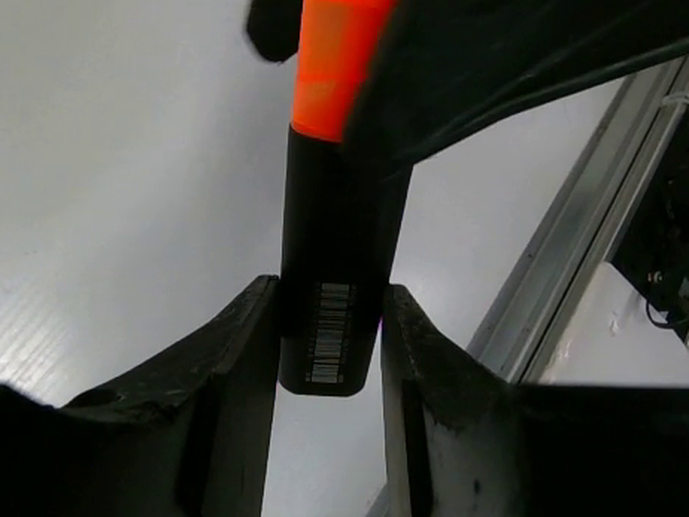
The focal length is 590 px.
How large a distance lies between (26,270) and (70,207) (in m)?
0.041

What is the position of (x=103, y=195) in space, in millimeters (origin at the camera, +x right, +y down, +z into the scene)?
(-139, -36, 337)

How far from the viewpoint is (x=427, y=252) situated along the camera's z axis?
0.421 metres

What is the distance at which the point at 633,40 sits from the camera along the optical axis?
0.341 feet

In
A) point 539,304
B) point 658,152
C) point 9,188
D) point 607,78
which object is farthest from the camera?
point 658,152

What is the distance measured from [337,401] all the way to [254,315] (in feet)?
0.918

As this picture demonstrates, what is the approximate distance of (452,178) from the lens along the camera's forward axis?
43.7 cm

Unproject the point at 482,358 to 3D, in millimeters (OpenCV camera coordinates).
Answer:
(101, 73, 433)

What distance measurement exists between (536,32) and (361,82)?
0.033 metres

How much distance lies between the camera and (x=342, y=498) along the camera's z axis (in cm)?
37.9

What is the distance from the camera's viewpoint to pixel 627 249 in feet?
1.610

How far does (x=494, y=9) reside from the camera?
0.096 metres

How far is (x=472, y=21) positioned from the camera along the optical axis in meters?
0.096

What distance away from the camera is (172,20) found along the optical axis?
36.3 centimetres

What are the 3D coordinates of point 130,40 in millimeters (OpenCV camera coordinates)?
(-131, -133, 351)

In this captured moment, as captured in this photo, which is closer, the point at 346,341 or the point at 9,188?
the point at 346,341

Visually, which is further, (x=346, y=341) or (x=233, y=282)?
(x=233, y=282)

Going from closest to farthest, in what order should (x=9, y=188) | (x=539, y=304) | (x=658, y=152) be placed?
(x=9, y=188)
(x=539, y=304)
(x=658, y=152)

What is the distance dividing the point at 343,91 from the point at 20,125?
280 millimetres

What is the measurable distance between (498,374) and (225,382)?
1.262 feet

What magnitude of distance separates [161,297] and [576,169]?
1.149 ft

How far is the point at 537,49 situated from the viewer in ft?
0.343

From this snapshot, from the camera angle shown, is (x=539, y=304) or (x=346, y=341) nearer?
(x=346, y=341)
